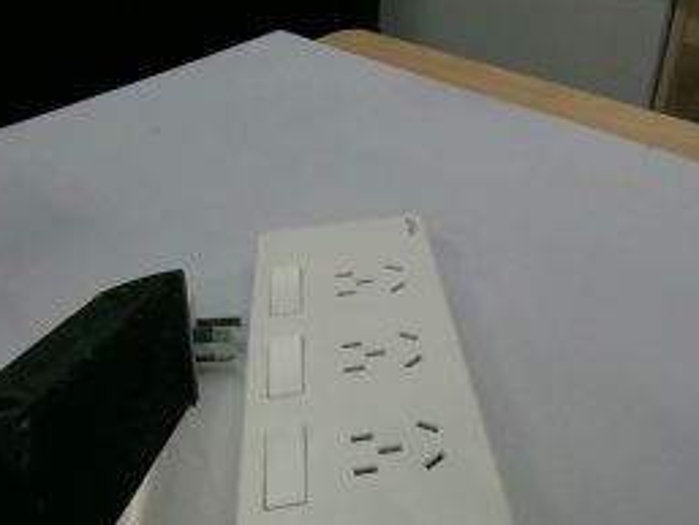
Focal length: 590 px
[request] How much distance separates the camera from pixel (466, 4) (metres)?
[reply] 1.531 m
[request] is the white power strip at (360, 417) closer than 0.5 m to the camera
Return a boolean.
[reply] True
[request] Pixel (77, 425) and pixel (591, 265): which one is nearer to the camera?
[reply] Pixel (77, 425)
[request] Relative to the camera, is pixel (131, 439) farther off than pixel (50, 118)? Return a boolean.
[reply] False
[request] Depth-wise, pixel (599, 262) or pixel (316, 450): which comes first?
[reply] Pixel (316, 450)
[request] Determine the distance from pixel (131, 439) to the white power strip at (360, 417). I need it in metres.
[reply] 0.139 m
